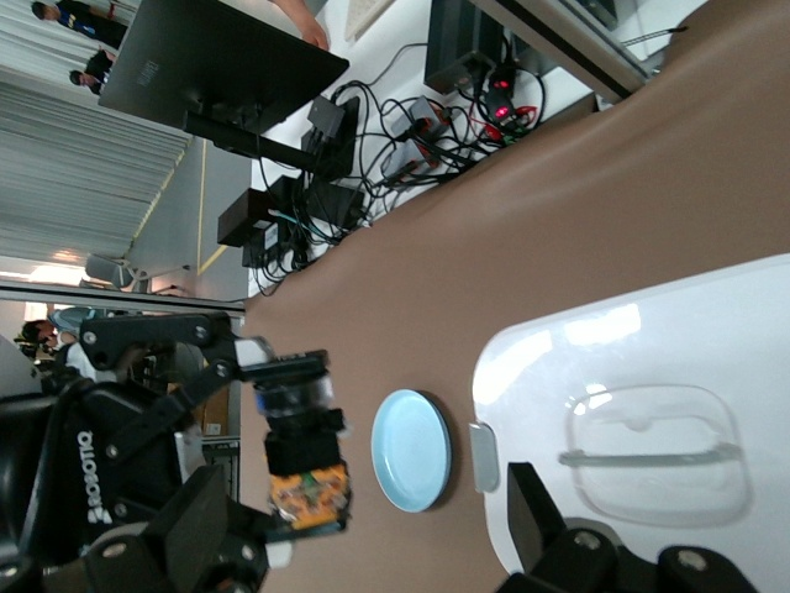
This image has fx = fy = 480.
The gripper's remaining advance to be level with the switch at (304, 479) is 0.022 meters.
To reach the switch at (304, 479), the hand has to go left.
